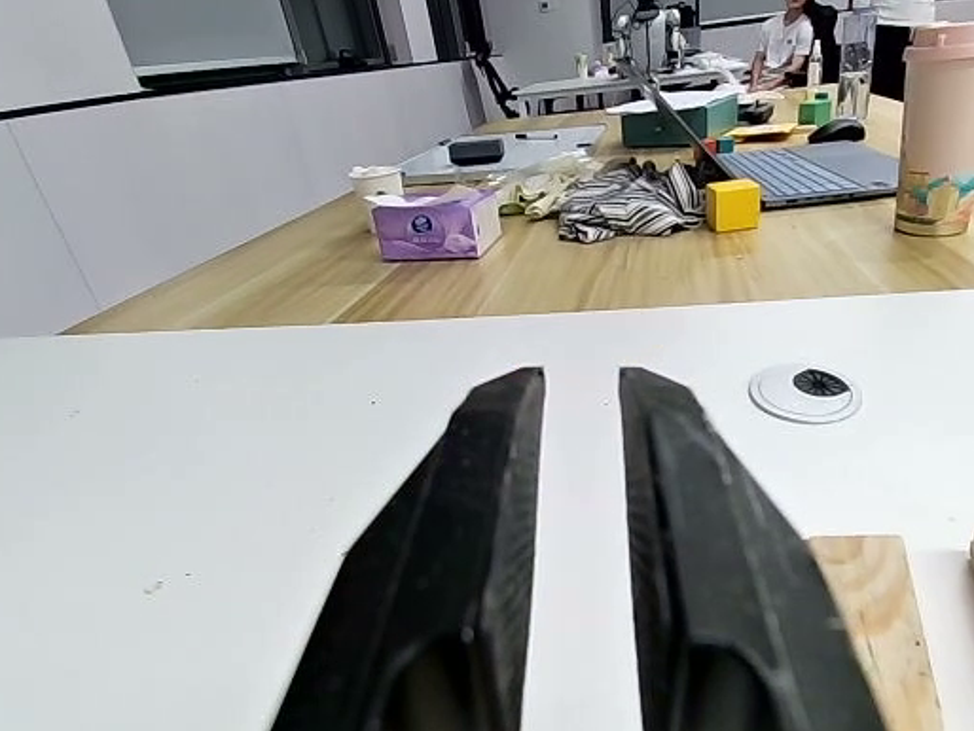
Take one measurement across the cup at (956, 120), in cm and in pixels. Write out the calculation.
Actual size ~ 17.4 cm
Edge pixels: (950, 235), (962, 23)
Size in pixels = sqrt((962 - 950)**2 + (235 - 23)**2) = 212 px
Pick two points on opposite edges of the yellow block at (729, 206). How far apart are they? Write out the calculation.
Actual size ~ 5.6 cm
Edge pixels: (707, 206), (760, 206)
Size in pixels = 760 - 707 = 53 px
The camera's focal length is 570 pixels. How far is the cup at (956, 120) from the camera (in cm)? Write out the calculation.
Distance = focal length * actual size / size in pixels = 570 * 17.4 / 212 = 46.8 cm
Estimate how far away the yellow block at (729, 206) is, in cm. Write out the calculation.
Distance = focal length * actual size / size in pixels = 570 * 5.6 / 53 = 60.2 cm
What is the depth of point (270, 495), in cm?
30.3
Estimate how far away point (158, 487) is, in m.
0.318
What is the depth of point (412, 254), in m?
0.642
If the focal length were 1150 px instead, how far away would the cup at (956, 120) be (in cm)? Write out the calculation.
Distance = focal length * actual size / size in pixels = 1150 * 17.4 / 212 = 94.4 cm
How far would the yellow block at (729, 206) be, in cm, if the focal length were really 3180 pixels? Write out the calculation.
Distance = focal length * actual size / size in pixels = 3180 * 5.6 / 53 = 336.0 cm
